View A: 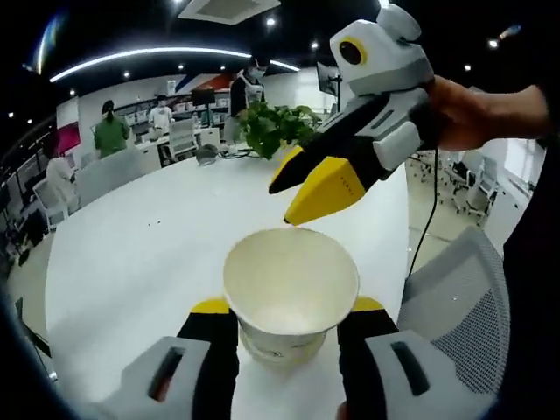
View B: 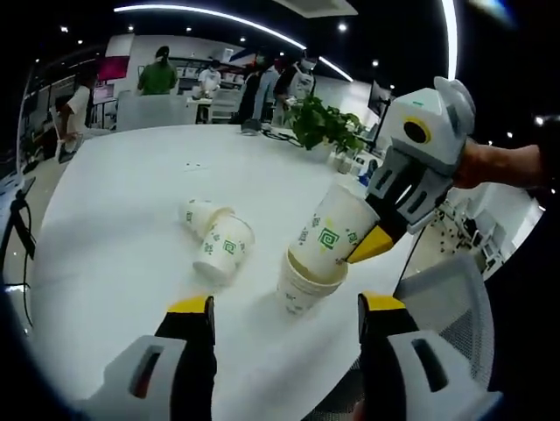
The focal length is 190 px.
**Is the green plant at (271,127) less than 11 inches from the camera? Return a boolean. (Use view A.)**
False

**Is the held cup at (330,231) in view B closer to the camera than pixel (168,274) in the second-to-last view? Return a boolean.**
True

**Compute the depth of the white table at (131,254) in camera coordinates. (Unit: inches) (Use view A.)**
12.9 inches.

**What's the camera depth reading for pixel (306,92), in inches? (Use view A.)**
196.2 inches.

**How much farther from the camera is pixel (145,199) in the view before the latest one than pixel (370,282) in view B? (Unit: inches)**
9.9 inches.

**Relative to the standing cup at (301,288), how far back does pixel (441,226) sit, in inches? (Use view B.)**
121.0 inches.

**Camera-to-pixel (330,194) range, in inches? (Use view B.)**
7.2 inches.

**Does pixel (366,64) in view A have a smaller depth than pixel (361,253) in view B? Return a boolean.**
True

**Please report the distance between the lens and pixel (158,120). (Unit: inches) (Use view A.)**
104.1 inches.

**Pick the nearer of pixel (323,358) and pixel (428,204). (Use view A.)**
Pixel (323,358).

